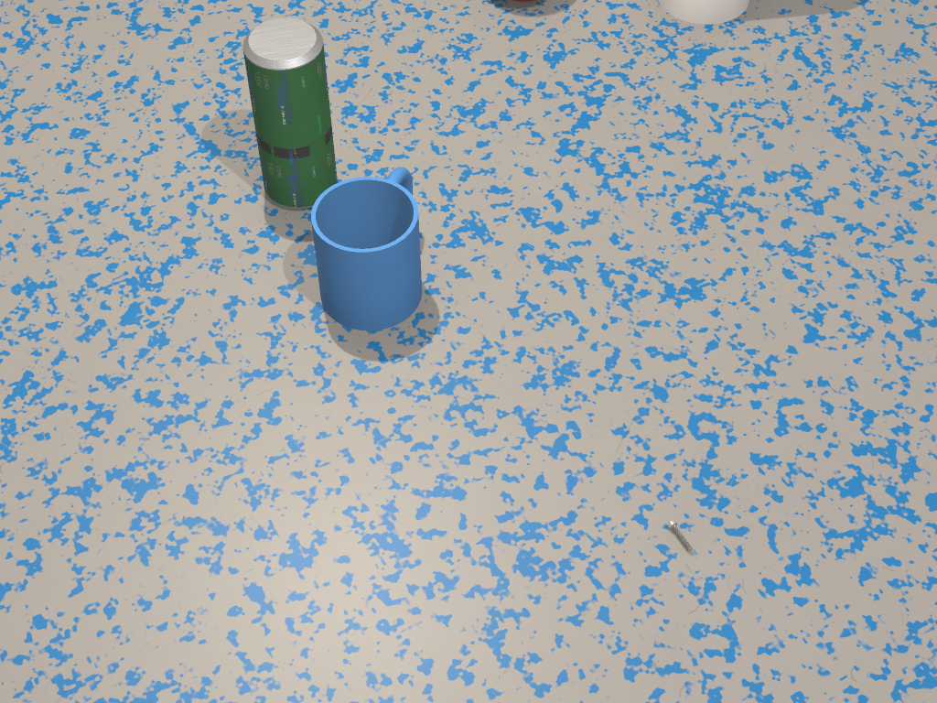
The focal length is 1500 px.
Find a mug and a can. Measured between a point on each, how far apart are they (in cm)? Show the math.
Mug: pixel (370, 274), depth ≈ 96.0 cm
Can: pixel (291, 110), depth ≈ 100.3 cm
Offset in the image plane ≈ 12.5 cm
Depth offset = 100.3 - 96.0 = 4.3 cm
Total distance = sqrt(offset in the image plane^2 + depth offset^2) = sqrt(12.5^2 + 4.3^2) = 13.2 cm
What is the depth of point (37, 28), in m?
1.22
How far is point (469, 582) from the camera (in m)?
0.88
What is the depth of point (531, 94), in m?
1.16
